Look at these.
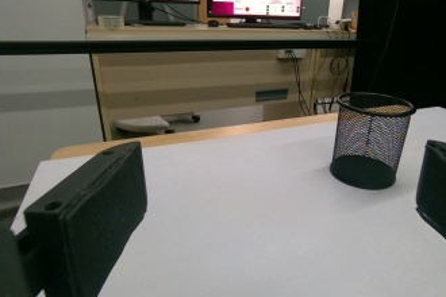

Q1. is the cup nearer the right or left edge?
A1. right

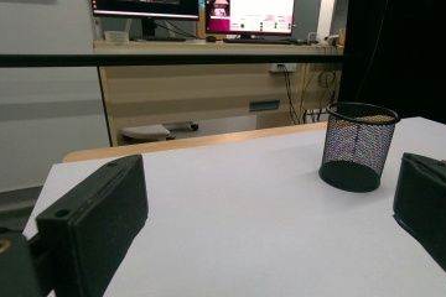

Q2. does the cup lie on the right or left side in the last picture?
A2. right

